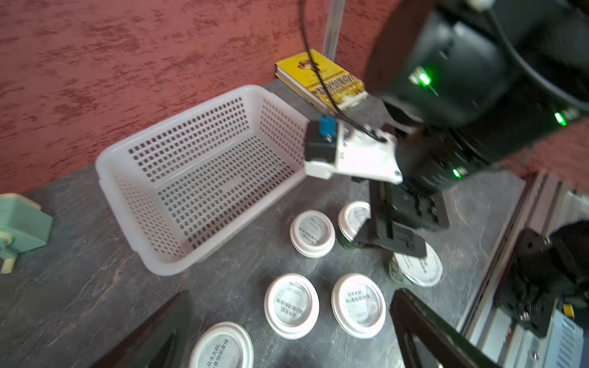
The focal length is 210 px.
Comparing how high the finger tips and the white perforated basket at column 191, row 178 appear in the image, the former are lower.
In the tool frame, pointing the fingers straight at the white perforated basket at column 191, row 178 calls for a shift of 22.2 cm left and 10.9 cm down.
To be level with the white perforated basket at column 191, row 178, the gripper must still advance 34.6 cm.
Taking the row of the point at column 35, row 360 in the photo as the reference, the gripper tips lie above it.
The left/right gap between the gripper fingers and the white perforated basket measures 22.2 cm left.
